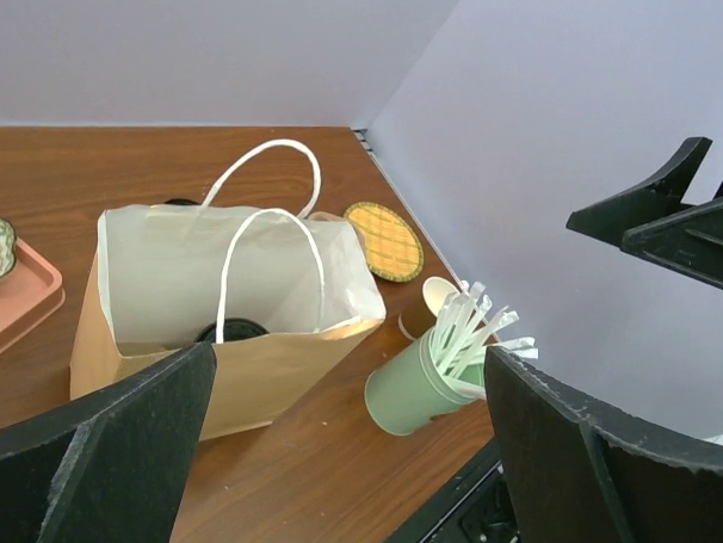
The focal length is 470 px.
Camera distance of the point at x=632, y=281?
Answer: 78.7 cm or so.
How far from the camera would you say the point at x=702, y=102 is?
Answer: 67.3 cm or so.
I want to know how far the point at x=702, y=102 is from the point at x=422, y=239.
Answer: The distance is about 52.0 cm.
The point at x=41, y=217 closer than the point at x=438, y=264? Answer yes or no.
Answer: Yes
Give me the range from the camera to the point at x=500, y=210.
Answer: The point at x=500, y=210 sits about 93.6 cm away.
